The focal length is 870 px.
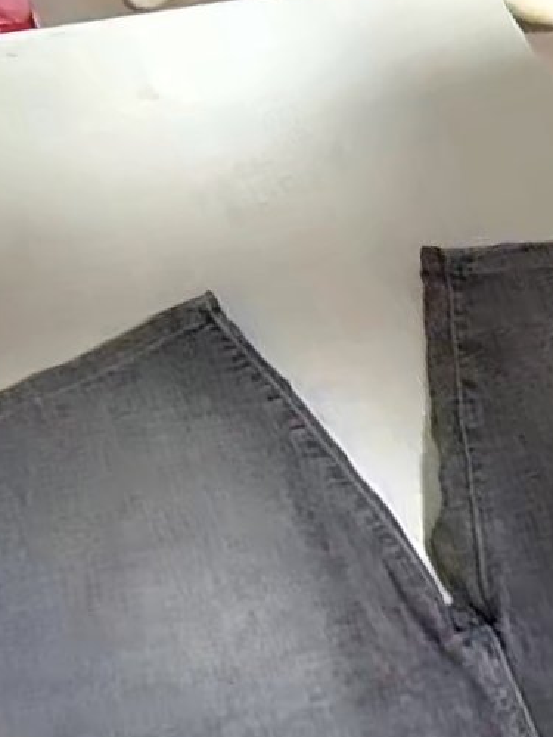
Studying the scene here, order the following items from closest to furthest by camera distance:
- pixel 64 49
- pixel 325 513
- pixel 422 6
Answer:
pixel 325 513, pixel 64 49, pixel 422 6

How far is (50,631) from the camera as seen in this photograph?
447 millimetres

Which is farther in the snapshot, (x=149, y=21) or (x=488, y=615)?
(x=149, y=21)

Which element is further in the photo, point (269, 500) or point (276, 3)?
point (276, 3)

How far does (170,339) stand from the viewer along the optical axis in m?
0.52

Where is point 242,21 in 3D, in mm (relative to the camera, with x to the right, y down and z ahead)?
(-27, -279, 676)

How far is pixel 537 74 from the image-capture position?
747mm

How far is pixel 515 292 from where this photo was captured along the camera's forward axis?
0.57m

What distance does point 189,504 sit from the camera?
483 millimetres

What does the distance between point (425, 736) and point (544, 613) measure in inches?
3.22

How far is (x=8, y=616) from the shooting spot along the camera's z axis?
447mm

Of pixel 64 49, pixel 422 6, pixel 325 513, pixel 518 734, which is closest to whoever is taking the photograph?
pixel 518 734

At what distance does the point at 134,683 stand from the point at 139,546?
67 millimetres

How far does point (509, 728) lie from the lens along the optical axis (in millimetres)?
423

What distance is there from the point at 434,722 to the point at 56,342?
298mm

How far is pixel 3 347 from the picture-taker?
0.53m

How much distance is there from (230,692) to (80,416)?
16.8 cm

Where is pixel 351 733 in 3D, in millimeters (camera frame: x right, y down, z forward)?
(35, 172, 434)

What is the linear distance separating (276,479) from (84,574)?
113mm

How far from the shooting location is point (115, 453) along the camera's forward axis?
1.616 feet

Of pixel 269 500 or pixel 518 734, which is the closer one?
pixel 518 734

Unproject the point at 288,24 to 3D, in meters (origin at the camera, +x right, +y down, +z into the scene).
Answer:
(0.010, -0.281, 0.688)
